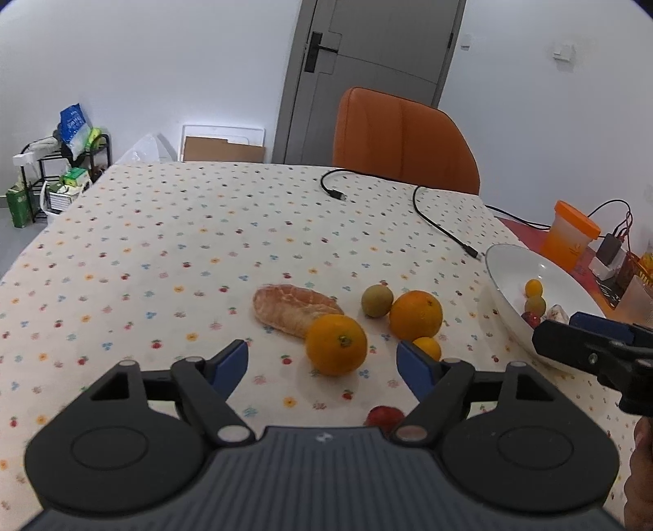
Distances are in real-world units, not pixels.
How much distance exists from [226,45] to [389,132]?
47.42 inches

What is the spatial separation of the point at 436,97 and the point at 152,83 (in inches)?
63.73

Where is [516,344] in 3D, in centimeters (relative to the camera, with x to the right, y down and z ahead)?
(18.9, 7.0, 24.9)

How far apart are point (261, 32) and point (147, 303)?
1.596m

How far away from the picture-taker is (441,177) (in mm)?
732

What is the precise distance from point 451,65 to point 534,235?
1.429 m

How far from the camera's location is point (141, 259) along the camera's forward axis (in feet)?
0.786

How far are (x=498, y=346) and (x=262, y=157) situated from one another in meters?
1.558

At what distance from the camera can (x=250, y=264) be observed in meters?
0.267

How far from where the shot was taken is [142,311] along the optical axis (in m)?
0.197

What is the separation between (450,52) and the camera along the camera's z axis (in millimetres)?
1304

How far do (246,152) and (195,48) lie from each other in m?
0.676

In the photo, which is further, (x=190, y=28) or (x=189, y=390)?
(x=190, y=28)

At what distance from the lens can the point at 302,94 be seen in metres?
1.419

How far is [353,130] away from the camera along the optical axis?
0.543 m

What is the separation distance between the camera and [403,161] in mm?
699

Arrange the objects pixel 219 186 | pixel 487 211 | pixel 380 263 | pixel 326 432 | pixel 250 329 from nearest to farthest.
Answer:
pixel 326 432
pixel 250 329
pixel 380 263
pixel 219 186
pixel 487 211

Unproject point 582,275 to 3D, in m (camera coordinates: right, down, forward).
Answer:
(0.530, 0.006, 0.453)

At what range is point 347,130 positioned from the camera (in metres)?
0.533

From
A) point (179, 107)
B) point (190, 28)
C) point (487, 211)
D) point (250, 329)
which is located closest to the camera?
point (250, 329)

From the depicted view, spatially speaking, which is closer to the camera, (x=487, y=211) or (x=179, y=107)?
(x=487, y=211)

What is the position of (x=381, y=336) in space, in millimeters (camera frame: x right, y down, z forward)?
(45, 49, 229)

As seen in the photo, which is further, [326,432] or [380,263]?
[380,263]
